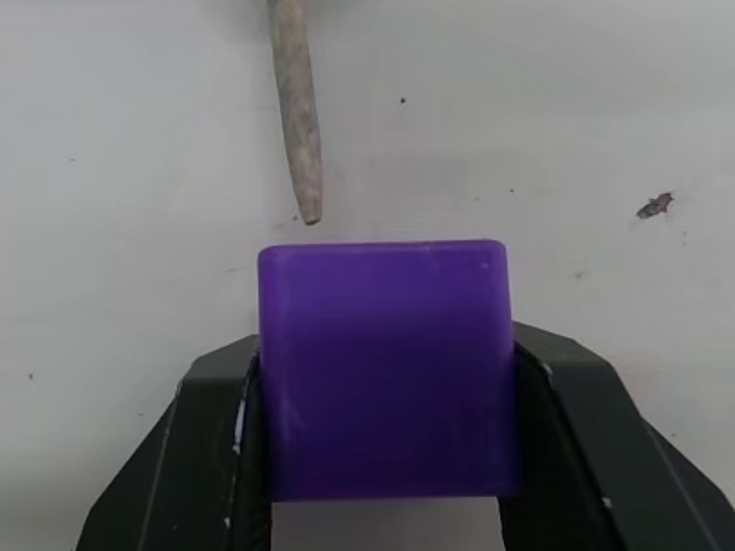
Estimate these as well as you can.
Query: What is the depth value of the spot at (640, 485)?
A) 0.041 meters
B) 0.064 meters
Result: B
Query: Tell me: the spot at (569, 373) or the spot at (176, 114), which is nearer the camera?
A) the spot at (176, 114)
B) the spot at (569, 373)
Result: B
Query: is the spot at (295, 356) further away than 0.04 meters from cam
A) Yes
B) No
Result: A
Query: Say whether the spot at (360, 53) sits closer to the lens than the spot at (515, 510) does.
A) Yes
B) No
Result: B
